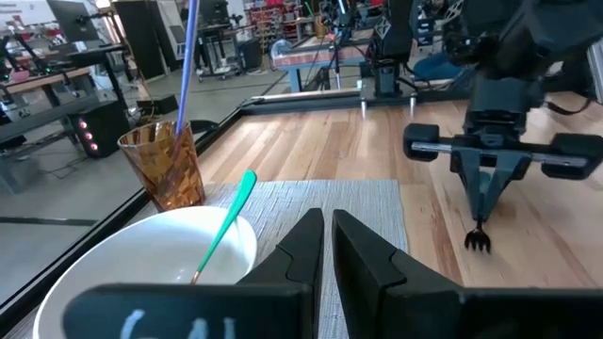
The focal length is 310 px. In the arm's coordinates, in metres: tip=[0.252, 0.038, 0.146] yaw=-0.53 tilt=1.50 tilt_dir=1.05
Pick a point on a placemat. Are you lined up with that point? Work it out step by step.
Placemat: at (281, 201)
Where the gripper would land if lowered straight down: below the picture
Error right in the picture ~ -0.063 m
Error up in the picture ~ 0.280 m
Picture right, in the arm's axes = (cos(yaw), sin(yaw)) = (cos(-0.53), sin(-0.53)) = (0.863, -0.506)
Picture up, in the arm's axes = (-sin(yaw), cos(yaw)) = (0.506, 0.863)
Move = error right * picture right + error up * picture up = -0.063 * (0.863, -0.506) + 0.280 * (0.506, 0.863) = (0.087, 0.274) m
New position = tip + move = (0.252, 0.038) + (0.087, 0.274) = (0.339, 0.312) m
Distance to move = sqrt(0.087**2 + 0.274**2) = 0.287 m
Lined up (within 0.02 m)? 0.287 >= 0.02, so no
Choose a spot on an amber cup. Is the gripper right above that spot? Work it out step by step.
Amber cup: at (160, 152)
Where the gripper would land if lowered straight down: below the picture
Error right in the picture ~ -0.197 m
Error up in the picture ~ 0.261 m
Picture right, in the arm's axes = (cos(yaw), sin(yaw)) = (cos(-0.53), sin(-0.53)) = (0.863, -0.506)
Picture up, in the arm's axes = (-sin(yaw), cos(yaw)) = (0.506, 0.863)
Move = error right * picture right + error up * picture up = -0.197 * (0.863, -0.506) + 0.261 * (0.506, 0.863) = (-0.038, 0.325) m
New position = tip + move = (0.252, 0.038) + (-0.038, 0.325) = (0.214, 0.363) m
Distance to move = sqrt((-0.038)**2 + 0.325**2) = 0.327 m
Lined up (within 0.02 m)? 0.327 >= 0.02, so no
